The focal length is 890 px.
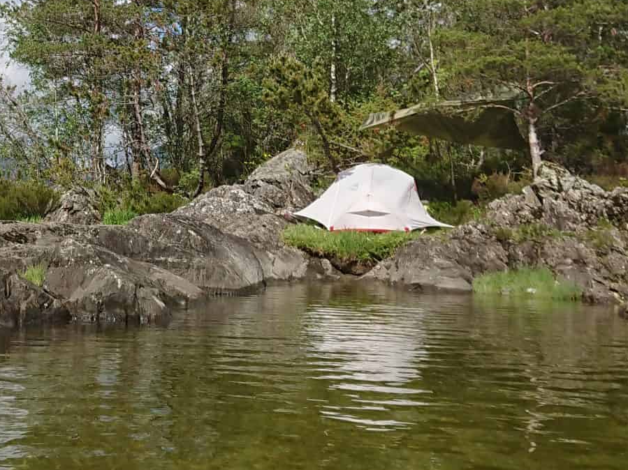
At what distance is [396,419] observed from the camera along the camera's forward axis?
8.67 meters

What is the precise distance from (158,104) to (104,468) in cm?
3409

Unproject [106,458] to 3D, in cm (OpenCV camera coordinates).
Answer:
(-158, 169, 679)

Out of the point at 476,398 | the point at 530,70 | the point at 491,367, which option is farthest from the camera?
the point at 530,70

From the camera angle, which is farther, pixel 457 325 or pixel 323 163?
pixel 323 163

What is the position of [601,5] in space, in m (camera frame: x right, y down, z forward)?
(9.37, -7.82, 32.01)

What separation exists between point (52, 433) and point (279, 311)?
1038 centimetres

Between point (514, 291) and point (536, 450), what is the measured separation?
14.9 metres

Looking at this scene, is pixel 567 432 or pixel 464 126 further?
pixel 464 126

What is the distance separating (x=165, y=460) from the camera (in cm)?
683

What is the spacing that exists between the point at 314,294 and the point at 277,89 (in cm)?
1428

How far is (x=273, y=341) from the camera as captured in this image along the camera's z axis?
13604 mm

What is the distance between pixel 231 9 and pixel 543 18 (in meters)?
11.5

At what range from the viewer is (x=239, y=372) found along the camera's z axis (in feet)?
35.6

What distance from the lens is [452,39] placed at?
111 feet

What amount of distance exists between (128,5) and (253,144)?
9.61 metres

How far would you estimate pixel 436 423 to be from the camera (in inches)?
338

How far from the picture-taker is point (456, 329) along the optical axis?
15702mm

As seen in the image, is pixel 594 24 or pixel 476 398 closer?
pixel 476 398

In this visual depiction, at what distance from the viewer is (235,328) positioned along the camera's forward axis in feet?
49.3

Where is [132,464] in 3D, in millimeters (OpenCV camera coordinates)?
(-1361, 1695, 6679)

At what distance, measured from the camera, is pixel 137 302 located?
1591 centimetres

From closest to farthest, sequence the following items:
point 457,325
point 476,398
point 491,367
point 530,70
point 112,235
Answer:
1. point 476,398
2. point 491,367
3. point 457,325
4. point 112,235
5. point 530,70
